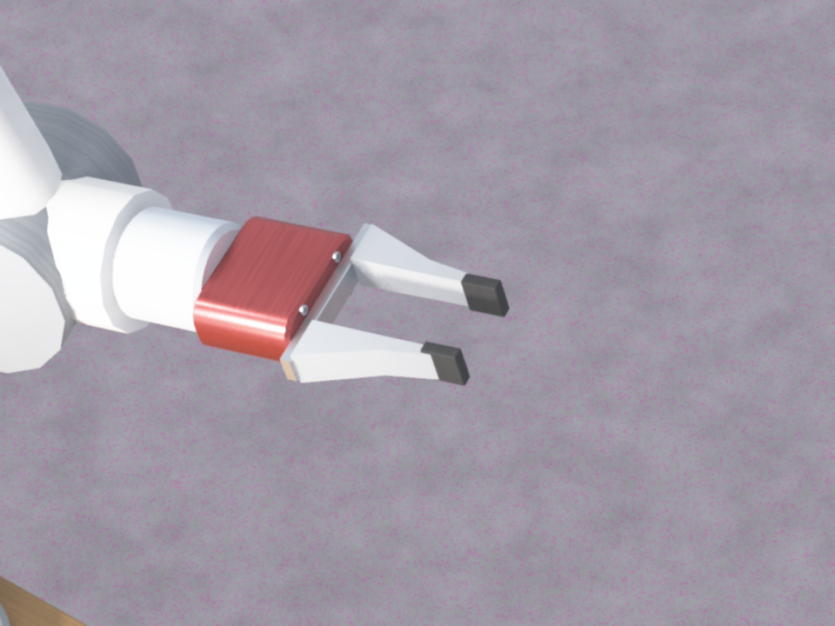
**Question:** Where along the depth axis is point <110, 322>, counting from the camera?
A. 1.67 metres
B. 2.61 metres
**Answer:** A

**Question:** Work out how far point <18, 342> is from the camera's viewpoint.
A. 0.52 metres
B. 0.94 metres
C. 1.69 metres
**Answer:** C

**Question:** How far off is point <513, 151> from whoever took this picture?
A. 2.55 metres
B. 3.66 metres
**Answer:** B

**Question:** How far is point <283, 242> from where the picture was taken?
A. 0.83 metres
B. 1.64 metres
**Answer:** B

